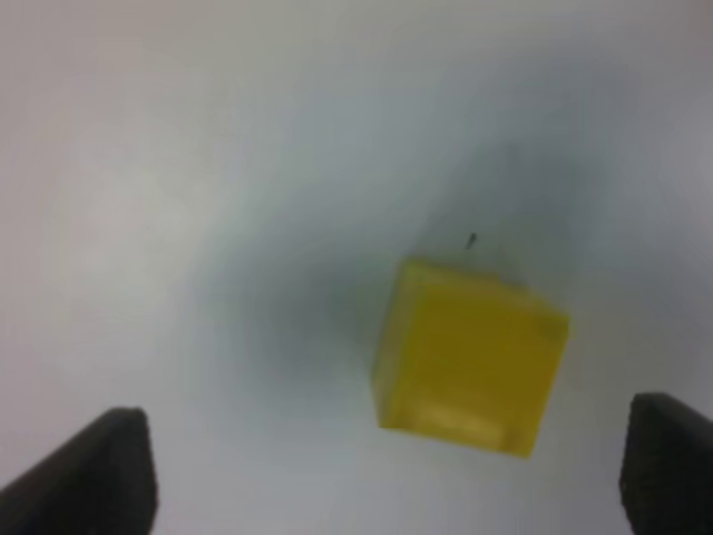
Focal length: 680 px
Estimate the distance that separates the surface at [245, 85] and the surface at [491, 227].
8.3 cm
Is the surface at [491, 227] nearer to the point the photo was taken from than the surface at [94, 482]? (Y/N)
N
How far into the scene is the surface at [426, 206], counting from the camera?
20.3 cm
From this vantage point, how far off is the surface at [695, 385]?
21.7 cm
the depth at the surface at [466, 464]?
21.4 cm
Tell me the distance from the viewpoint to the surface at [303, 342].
20.5 cm
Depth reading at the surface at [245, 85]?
19.4 cm
